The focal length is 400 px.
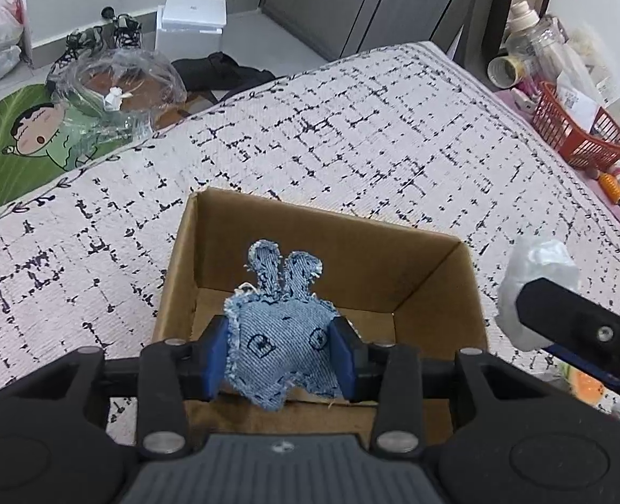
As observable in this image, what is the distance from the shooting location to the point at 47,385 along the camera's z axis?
7.3cm

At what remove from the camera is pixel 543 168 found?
0.43m

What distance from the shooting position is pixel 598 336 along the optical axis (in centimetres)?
9.4

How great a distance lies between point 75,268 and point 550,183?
1.647ft

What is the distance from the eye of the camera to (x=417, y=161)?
0.37 meters

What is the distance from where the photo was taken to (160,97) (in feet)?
2.87

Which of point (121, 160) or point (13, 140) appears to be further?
point (13, 140)

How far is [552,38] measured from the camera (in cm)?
52.7

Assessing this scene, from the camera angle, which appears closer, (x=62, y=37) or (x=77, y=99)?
(x=77, y=99)

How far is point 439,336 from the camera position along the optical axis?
213mm

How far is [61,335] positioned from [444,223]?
31.4 centimetres

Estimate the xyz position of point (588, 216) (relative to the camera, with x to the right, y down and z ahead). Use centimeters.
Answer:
(36.5, -4.1, 42.8)

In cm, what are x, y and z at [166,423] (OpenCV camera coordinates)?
(-2.6, 3.2, 6.5)

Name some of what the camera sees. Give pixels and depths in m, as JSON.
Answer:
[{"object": "open cardboard box", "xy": [329, 248], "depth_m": 0.212}, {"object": "blue denim bunny toy", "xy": [280, 345], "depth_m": 0.140}, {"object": "red basket", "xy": [580, 130], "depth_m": 0.450}]

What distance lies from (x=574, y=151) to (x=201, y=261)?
0.55 metres

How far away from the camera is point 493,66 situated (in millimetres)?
620

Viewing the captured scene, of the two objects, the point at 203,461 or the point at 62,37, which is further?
the point at 62,37

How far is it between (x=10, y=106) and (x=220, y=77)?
1.894ft
